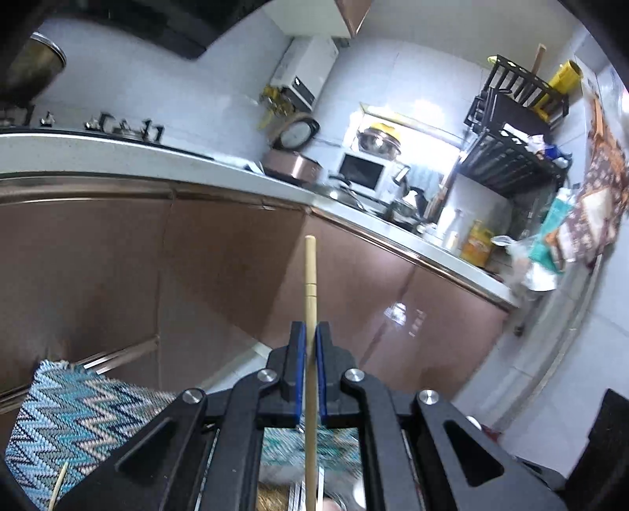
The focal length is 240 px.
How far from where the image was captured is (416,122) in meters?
1.21

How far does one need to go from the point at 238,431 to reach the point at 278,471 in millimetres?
311

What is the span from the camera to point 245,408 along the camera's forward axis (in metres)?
0.06

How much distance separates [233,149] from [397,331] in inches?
45.41

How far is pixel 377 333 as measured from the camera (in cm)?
87.5

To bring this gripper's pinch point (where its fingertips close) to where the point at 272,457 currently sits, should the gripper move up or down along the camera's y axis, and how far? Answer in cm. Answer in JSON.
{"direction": "down", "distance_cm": 24.6}

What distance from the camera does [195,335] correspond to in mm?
592

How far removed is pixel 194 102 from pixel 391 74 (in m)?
1.25

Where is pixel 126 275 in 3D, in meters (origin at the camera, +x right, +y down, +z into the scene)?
(-0.321, 0.019, 0.328)

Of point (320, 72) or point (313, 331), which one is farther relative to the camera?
point (320, 72)

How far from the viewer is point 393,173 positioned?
1232mm

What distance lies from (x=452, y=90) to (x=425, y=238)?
1030 millimetres

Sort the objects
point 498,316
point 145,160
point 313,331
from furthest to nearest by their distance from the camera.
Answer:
point 498,316 → point 145,160 → point 313,331

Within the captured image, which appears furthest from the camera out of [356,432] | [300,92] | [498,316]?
[300,92]

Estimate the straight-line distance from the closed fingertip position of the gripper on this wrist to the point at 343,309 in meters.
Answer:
0.81

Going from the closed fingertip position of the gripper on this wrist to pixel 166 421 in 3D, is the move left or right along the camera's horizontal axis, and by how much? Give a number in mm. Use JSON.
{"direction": "left", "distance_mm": 43}

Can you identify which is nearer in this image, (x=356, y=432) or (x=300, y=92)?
(x=356, y=432)

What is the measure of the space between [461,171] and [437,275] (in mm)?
758

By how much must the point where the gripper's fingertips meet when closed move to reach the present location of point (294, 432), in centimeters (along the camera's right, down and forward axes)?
(-2.8, 23.7, 19.3)

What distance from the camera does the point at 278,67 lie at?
98.6cm

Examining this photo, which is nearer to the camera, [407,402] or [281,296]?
[407,402]

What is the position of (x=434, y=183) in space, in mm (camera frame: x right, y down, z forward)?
(615, -406, 1046)

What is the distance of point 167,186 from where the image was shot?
33.6 centimetres

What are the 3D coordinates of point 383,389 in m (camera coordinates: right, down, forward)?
(0.024, 0.042, 0.071)

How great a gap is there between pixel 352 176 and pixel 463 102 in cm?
94.0

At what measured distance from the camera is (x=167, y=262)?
412mm

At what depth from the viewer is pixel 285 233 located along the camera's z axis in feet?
2.73
